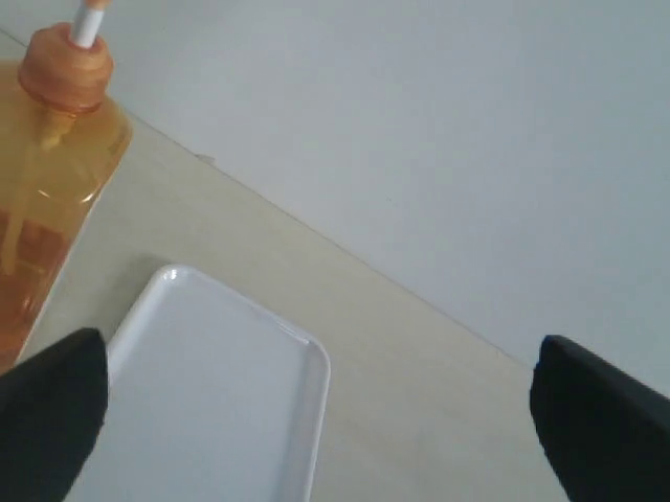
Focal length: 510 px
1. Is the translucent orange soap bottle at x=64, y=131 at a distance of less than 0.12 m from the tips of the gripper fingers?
no
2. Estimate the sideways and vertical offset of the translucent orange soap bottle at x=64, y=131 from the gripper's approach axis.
0.118 m to the left, 0.031 m up
